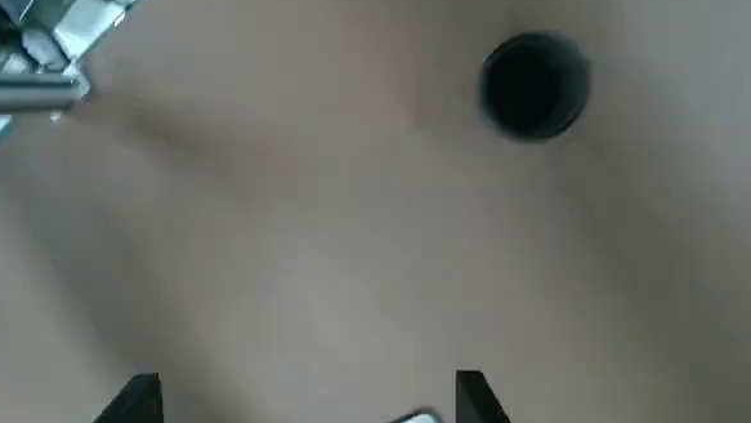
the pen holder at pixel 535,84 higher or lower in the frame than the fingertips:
higher
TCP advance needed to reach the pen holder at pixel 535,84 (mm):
346
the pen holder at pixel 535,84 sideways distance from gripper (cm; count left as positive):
-19.7
